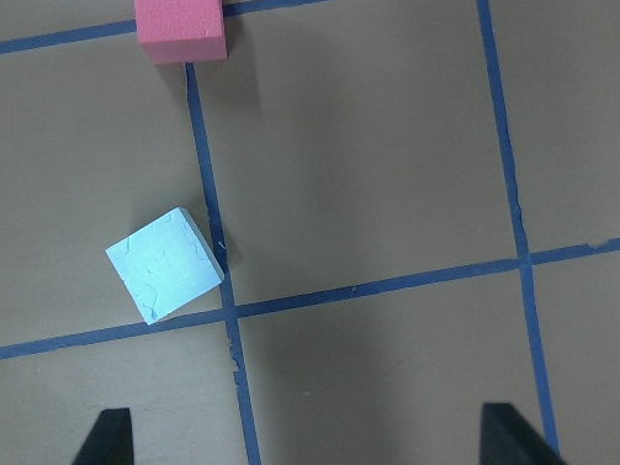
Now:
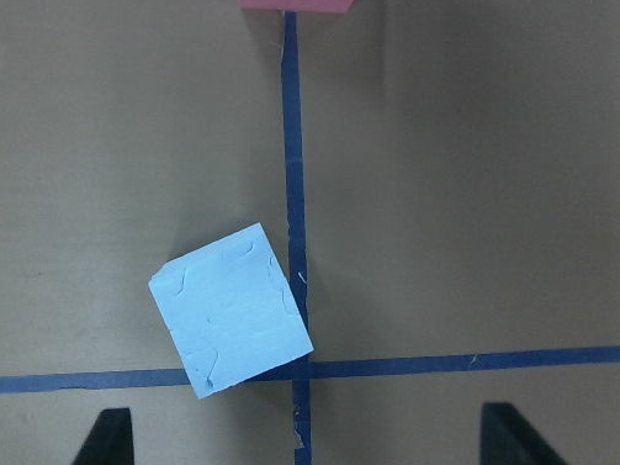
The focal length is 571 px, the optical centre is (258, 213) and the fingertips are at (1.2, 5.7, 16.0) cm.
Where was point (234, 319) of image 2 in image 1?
[166, 267]
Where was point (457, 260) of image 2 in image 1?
[331, 219]
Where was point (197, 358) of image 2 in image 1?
[144, 297]
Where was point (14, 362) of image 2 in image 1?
[24, 331]
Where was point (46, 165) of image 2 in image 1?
[33, 189]
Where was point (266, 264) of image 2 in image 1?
[182, 228]
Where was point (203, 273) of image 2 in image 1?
[141, 238]
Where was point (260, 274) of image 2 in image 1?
[179, 235]
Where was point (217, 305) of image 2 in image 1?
[153, 259]
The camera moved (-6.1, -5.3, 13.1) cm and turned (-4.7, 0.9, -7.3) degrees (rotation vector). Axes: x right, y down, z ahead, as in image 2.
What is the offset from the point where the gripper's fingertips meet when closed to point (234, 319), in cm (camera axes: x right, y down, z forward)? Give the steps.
Same point in image 1: (166, 267)
Lens distortion: small
Corrected for the turn = (166, 267) rotated by (4.7, -0.9, 7.3) degrees = (154, 208)
Shift in y = 208 − 319 = -111 px
Pixels from centre = 208 − 213 = -5 px
Depth = (focal length × move down − pixels from centre × move ahead) ÷ shift = (571 × (-5.3) − (-5) × 13.1) ÷ (-111) = (-3026.3 − (-65.5)) ÷ (-111) = -2960.8 ÷ (-111) = 26.7 cm
Right of the camera = (x − centre x) × depth ÷ focal length = (234 − 258) × 26.7 ÷ 571 = -1.1 cm
Down from the camera = (y − centre y) × depth ÷ focal length = (319 − 213) × 26.7 ÷ 571 = 5.0 cm
Offset = (right, down, depth) − fingertips = (-1.1, 5.0, 26.7) − (1.2, 5.7, 16.0) = (-2.3, -0.7, 10.7) cm
Is that point where the fingertips would close? no
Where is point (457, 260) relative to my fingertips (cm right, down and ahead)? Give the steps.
Same point in image 1: (331, 219)
Lens distortion: small
Corrected for the turn = (331, 219) rotated by (4.7, -0.9, 7.3) degrees = (324, 181)
Shift in x = 324 − 457 = -133 px
Pixels from centre = 324 − 258 = 66 px
Depth = (focal length × move right − pixels from centre × move ahead) ÷ shift = (571 × (-6.1) − 66 × 13.1) ÷ (-133) = (-3483.1 − 864.6) ÷ (-133) = -4347.7 ÷ (-133) = 32.7 cm
Right of the camera = (x − centre x) × depth ÷ focal length = (457 − 258) × 32.7 ÷ 571 = 11.4 cm
Down from the camera = (y − centre y) × depth ÷ focal length = (260 − 213) × 32.7 ÷ 571 = 2.7 cm
Offset = (right, down, depth) − fingertips = (11.4, 2.7, 32.7) − (1.2, 5.7, 16.0) = (10.2, -3.0, 16.7) cm
Is that point where the fingertips would close? no
